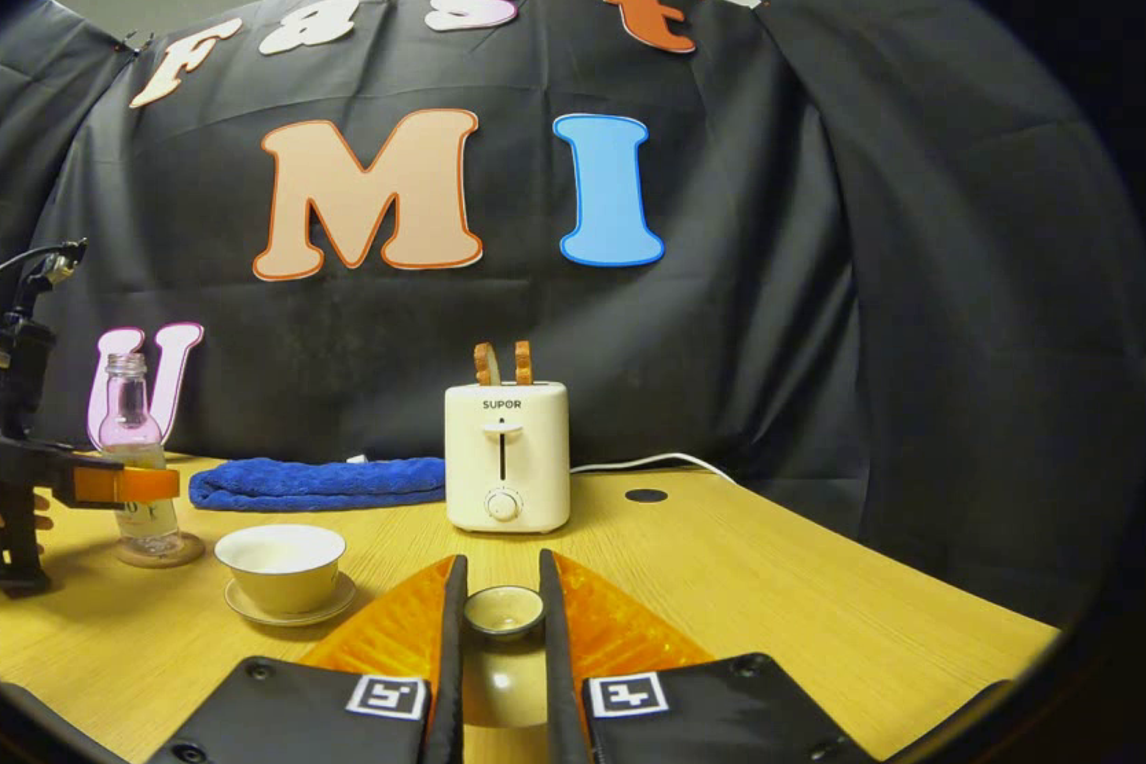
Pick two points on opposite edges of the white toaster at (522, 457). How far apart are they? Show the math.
Real size ≈ 12.5 cm
Edges: (446, 459), (568, 456)
Size in pixels = sqrt((568 - 446)^2 + (459 - 456)^2) = 122 px
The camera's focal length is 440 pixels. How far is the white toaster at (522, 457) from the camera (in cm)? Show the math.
Depth = focal length * real size / size in pixels = 440 * 12.5 / 122 = 45.1 cm
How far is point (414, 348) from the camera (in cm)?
70.1
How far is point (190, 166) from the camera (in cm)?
65.9
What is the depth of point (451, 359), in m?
0.703
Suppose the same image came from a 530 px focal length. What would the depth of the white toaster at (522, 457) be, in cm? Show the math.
Depth = focal length * real size / size in pixels = 530 * 12.5 / 122 = 54.3 cm
